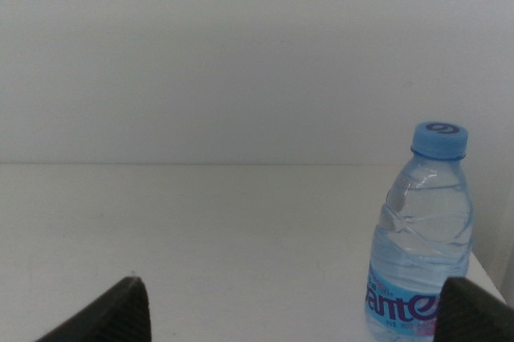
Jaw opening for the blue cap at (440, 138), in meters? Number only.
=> 0.030
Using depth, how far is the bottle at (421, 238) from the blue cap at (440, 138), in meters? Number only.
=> 0.064
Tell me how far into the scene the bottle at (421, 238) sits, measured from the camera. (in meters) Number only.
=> 0.296
